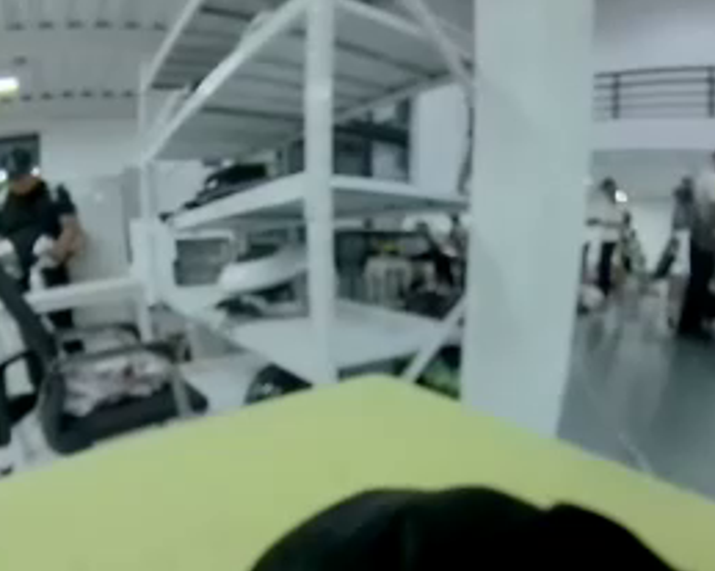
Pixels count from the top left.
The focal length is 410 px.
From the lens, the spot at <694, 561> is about 0.223 m away.
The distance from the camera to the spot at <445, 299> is 1.744 m.
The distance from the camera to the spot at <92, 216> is 5.005 m.
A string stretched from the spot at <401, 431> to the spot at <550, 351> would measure 0.793 m.
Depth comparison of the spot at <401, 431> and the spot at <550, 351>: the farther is the spot at <550, 351>.
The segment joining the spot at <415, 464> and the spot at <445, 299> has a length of 1.377 m.
